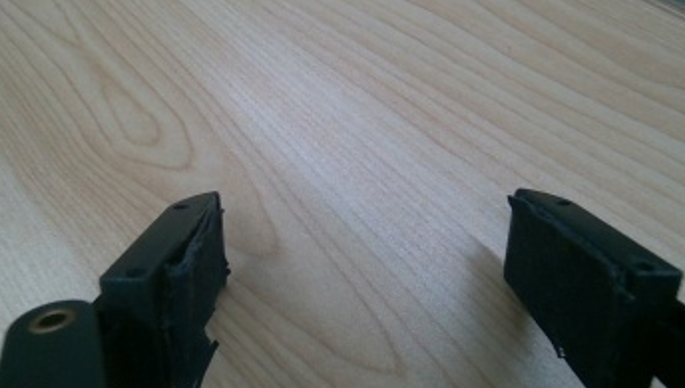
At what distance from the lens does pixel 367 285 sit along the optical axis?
4.13 inches

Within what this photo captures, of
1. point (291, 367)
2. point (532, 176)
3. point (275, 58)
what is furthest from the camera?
point (275, 58)

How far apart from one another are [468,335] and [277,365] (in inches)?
1.72

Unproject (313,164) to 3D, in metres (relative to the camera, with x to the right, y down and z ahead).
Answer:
(-0.008, -0.008, 0.121)

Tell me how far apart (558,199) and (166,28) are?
13.4cm

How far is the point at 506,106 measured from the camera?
0.133 m

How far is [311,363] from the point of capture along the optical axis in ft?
0.315

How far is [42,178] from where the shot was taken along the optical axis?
11.7 centimetres

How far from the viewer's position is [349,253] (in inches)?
4.28

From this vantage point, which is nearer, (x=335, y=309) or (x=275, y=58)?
(x=335, y=309)

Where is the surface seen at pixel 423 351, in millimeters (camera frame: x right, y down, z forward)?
(18, 35, 98)

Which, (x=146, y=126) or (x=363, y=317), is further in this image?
(x=146, y=126)

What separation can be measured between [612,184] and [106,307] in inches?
4.90

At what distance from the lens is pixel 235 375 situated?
94 mm

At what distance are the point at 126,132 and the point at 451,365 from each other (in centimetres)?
10.8

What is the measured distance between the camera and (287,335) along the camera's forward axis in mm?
99

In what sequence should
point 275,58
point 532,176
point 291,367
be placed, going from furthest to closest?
point 275,58 → point 532,176 → point 291,367

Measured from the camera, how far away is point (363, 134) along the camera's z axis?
12.7cm

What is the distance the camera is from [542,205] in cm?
8.2

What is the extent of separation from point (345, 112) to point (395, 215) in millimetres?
37

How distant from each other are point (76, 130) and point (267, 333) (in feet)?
0.277

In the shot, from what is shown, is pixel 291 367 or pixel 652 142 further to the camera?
pixel 652 142

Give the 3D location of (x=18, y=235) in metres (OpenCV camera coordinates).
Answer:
(-0.084, 0.011, 0.109)
